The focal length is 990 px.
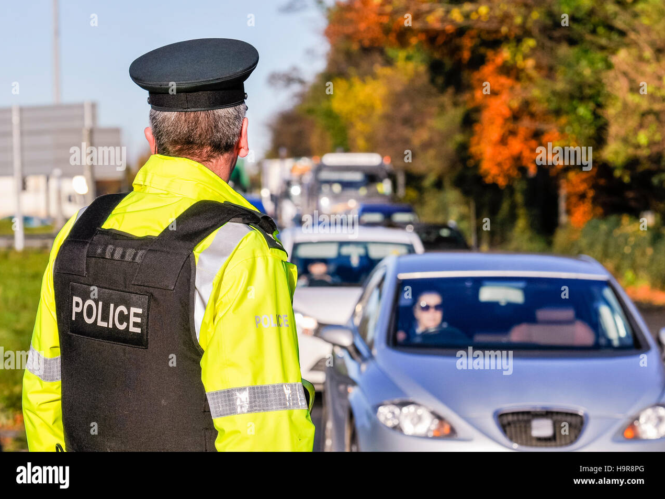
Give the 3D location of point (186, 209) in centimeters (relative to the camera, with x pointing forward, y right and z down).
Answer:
(231, -34, -9)

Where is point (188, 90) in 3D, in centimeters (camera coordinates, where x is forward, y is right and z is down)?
(236, -34, -38)

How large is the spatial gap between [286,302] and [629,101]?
47.3 ft

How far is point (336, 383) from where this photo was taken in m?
6.15

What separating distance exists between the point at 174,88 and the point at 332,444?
12.7ft

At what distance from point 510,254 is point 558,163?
15.7m

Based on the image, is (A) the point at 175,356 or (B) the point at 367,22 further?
(B) the point at 367,22

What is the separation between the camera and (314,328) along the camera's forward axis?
843 centimetres

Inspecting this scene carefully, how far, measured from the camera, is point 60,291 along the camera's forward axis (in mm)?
2448

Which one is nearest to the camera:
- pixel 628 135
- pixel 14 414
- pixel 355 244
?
pixel 14 414

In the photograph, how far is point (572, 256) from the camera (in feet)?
21.5

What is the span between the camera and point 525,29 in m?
18.9

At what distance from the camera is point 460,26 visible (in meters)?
19.6

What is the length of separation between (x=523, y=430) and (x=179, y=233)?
8.85 ft

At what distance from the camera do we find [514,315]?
5.85 m

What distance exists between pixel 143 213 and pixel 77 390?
461 millimetres

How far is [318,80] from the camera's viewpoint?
77.9 meters

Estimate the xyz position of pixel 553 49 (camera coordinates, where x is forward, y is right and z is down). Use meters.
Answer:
(19.10, 4.25, -3.85)

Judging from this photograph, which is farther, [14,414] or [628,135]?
[628,135]

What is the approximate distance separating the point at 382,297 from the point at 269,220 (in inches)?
148

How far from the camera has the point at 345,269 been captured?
33.6 ft

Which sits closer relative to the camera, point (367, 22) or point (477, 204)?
point (367, 22)
